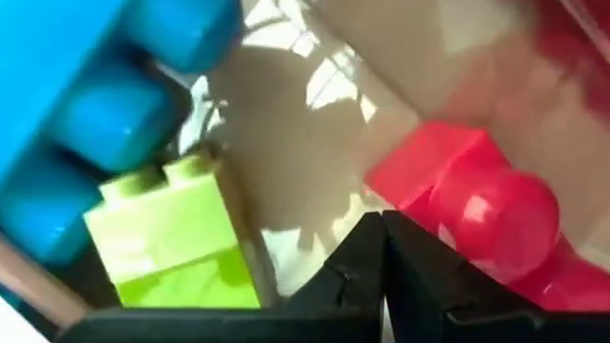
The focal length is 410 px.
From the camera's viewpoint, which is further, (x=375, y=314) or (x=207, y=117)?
(x=207, y=117)

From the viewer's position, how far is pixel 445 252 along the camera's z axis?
7.6cm

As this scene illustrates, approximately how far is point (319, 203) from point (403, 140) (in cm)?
3.6

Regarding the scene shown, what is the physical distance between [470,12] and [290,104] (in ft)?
0.23

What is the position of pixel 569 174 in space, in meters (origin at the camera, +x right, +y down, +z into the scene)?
(0.105, 0.001, 0.153)

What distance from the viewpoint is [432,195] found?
0.11 metres

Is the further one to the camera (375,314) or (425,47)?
(425,47)

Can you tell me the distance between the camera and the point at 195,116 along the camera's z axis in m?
0.13

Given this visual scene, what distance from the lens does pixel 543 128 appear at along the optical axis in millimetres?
148

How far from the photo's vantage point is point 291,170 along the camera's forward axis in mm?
140

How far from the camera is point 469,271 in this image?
0.07 metres

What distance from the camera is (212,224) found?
10.7 cm

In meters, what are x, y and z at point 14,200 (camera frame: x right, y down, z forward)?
(-0.063, 0.006, 0.097)

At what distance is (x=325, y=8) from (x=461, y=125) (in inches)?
2.48

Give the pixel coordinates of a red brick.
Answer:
(484, 212)

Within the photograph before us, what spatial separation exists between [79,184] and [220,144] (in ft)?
0.14

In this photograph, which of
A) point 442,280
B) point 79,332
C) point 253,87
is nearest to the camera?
point 79,332

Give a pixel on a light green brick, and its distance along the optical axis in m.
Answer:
[173, 231], 0.106 m

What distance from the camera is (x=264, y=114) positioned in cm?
13.6

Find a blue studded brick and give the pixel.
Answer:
[78, 66]
